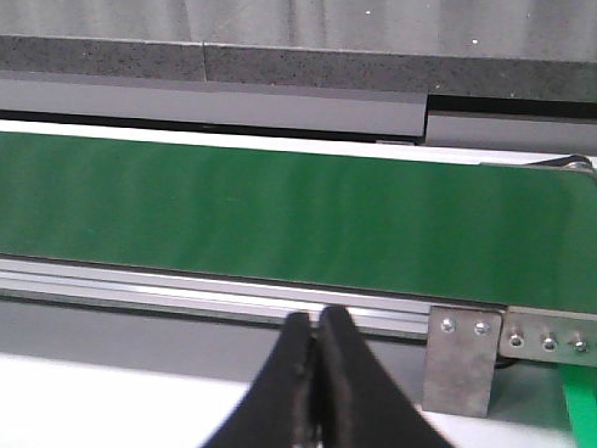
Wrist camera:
Which would the camera see as farther away: the spot at pixel x=304, y=359 or the metal bracket @ x=462, y=362? the metal bracket @ x=462, y=362
Which would the camera see as farther away: the spot at pixel x=362, y=272 or the spot at pixel x=339, y=326? the spot at pixel x=362, y=272
Which would the camera see as farther away: the spot at pixel x=516, y=262 or the spot at pixel x=552, y=113? the spot at pixel x=552, y=113
Which would the camera see as farther away: the spot at pixel x=99, y=146 or the spot at pixel x=184, y=402? the spot at pixel x=99, y=146
Distance, the metal bracket @ x=462, y=362 to the spot at pixel x=184, y=402? In millimeters, please. Spell it out. one hundred forty-eight millimetres
